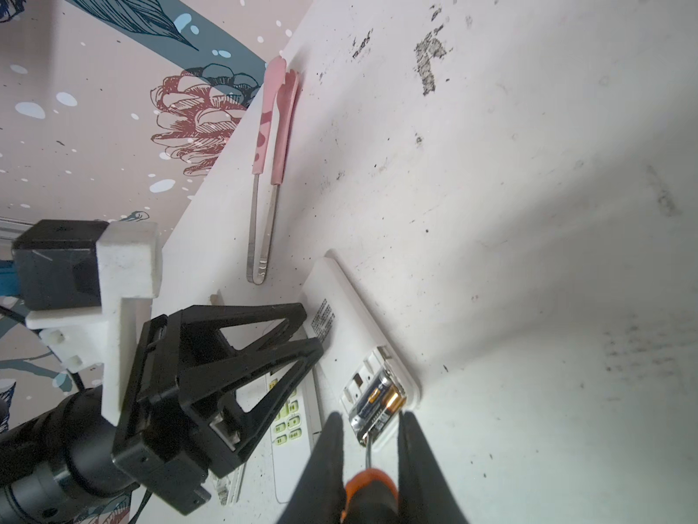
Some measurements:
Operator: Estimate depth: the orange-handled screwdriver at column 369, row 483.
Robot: Its depth is about 7 cm.
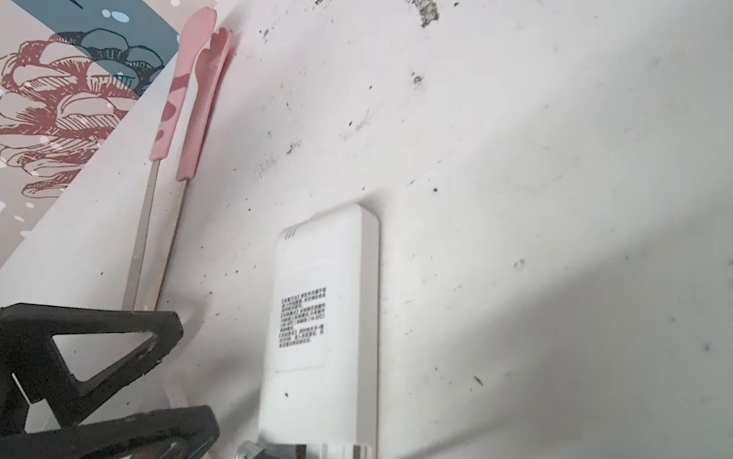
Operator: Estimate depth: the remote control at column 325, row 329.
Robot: Its depth is about 19 cm.
